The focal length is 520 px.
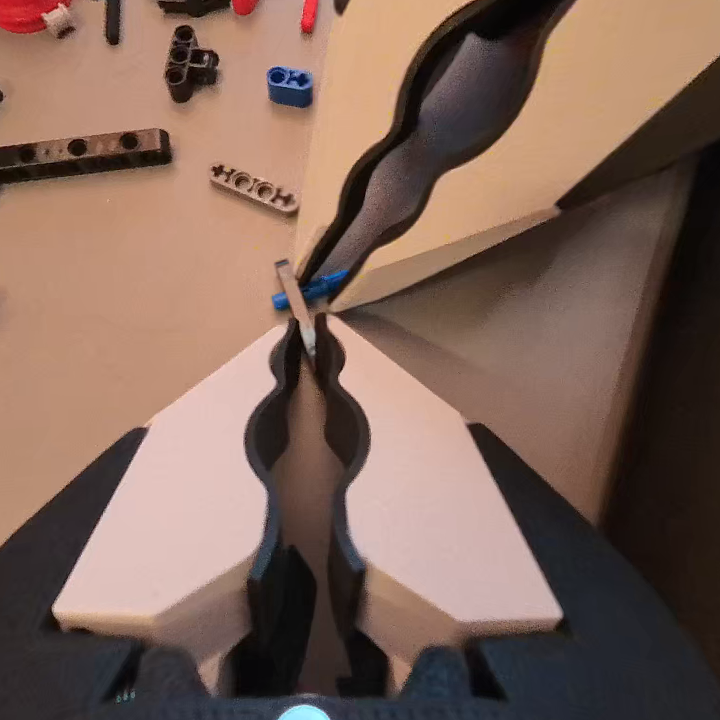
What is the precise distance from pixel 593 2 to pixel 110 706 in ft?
0.417

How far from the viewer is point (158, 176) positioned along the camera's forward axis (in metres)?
0.164

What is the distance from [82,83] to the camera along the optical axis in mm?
170

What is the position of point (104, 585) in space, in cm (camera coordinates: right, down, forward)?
(-3.3, 2.9, 6.3)

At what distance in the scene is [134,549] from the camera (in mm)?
68

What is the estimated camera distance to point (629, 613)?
6.7 centimetres

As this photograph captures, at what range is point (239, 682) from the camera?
128 mm

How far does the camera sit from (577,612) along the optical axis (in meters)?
0.066

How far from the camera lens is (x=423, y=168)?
17.2 centimetres

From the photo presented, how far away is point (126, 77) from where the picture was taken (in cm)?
17.2

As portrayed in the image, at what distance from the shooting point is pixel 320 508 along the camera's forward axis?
0.467 ft

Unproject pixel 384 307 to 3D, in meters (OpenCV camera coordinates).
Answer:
(0.006, -0.015, 0.159)

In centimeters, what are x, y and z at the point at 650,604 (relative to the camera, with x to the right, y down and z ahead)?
(3.5, 3.1, 6.8)

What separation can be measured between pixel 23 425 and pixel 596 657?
0.484 feet

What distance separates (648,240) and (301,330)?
0.111 m
